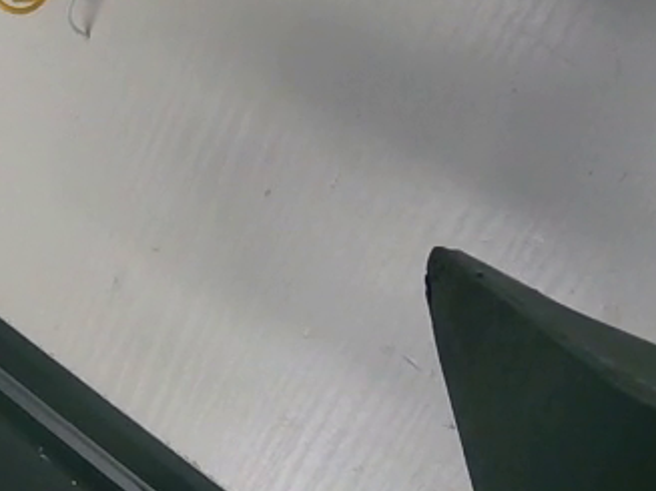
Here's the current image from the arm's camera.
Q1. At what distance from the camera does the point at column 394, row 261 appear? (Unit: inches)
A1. 8.9 inches.

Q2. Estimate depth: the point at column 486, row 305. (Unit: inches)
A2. 5.0 inches.

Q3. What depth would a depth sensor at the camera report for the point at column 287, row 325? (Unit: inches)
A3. 9.6 inches.

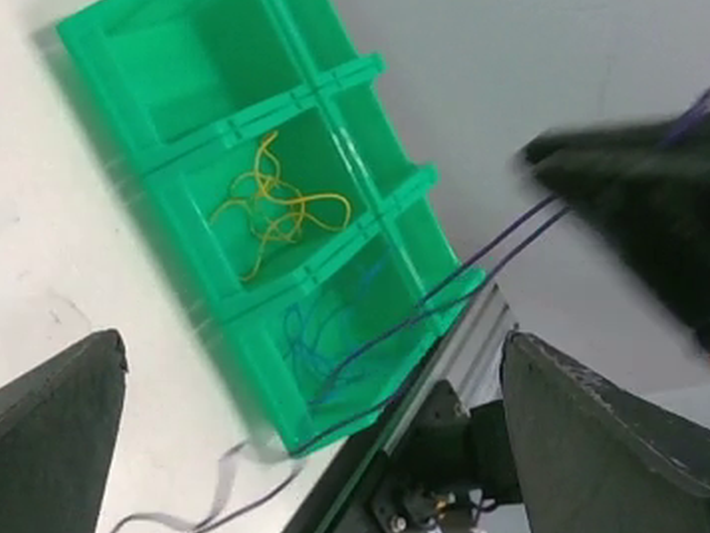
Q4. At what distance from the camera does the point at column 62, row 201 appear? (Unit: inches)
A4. 20.6 inches.

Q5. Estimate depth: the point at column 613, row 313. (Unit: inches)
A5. 37.7 inches.

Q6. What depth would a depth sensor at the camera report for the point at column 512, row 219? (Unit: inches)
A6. 37.4 inches.

